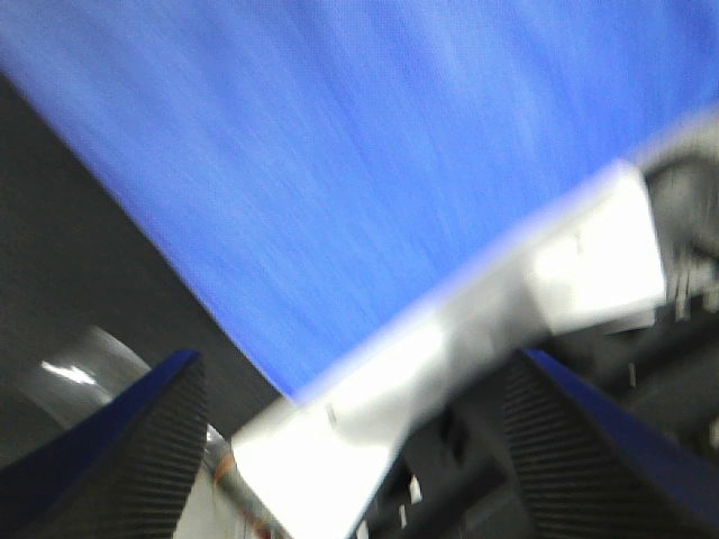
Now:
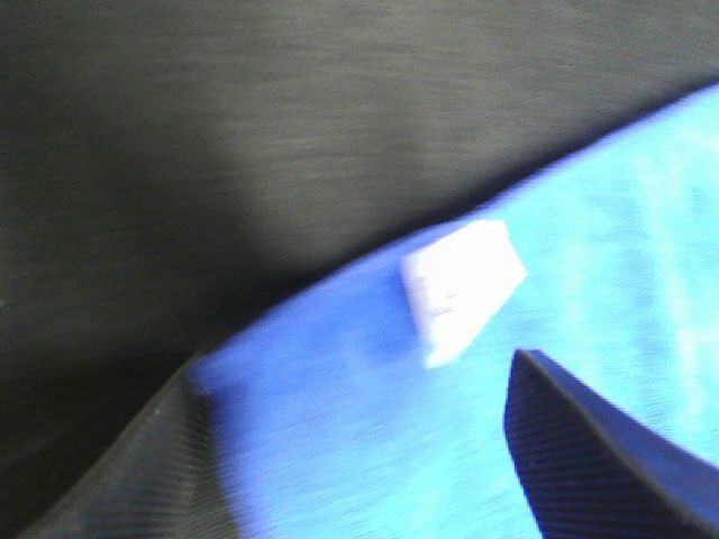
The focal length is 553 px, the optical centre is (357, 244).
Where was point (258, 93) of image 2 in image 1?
out of view
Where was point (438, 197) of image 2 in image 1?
out of view
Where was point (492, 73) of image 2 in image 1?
out of view
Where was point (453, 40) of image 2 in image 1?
out of view
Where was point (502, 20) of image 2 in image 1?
out of view
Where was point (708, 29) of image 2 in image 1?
out of view
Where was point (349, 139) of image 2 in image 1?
out of view
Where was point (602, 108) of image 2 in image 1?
out of view
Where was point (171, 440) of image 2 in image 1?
on the gripper
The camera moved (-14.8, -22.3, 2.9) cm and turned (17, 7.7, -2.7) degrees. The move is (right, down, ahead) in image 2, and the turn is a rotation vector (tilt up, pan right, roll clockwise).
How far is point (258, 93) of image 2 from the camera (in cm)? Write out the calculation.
Same point in image 1: out of view, so can't triangulate
Estimated depth ~ 12.0 cm
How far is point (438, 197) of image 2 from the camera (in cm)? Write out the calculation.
Same point in image 1: out of view, so can't triangulate
Estimated depth ~ 14.2 cm
